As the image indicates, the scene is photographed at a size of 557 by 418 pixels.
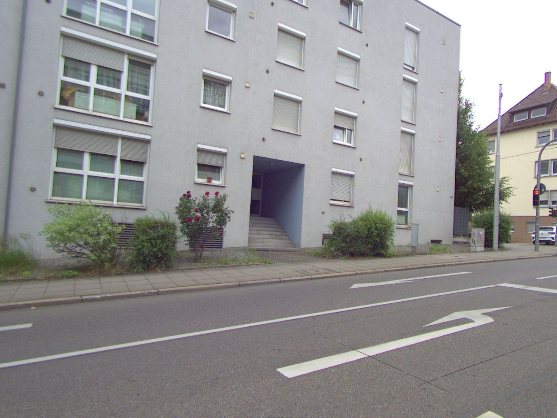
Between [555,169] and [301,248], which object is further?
[555,169]

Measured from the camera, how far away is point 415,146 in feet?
61.4

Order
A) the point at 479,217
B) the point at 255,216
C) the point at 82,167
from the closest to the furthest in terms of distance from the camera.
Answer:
1. the point at 82,167
2. the point at 255,216
3. the point at 479,217

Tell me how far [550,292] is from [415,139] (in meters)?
13.2

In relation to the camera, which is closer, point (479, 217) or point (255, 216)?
point (255, 216)

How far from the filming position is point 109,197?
449 inches

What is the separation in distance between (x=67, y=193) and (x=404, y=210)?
1558 centimetres

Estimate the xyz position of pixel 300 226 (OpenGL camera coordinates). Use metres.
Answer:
(0.96, -0.75, -14.92)

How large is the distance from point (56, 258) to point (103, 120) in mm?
4348

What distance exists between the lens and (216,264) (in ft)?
33.0

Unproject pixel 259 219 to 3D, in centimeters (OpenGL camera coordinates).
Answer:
(-89, -48, -1632)

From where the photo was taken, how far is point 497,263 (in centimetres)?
1201

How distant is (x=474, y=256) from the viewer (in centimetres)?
1358

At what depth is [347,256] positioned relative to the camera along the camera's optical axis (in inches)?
498

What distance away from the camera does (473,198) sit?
21.2 m

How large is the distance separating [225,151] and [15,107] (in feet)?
21.1

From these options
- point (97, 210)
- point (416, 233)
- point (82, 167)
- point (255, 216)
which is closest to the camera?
point (97, 210)

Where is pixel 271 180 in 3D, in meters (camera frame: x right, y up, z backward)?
(-0.38, 1.36, -17.40)

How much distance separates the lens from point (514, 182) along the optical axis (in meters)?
35.2

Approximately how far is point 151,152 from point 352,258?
7889mm

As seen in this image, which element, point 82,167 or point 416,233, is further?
point 416,233

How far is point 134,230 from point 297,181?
7.80 metres

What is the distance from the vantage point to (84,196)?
36.3ft
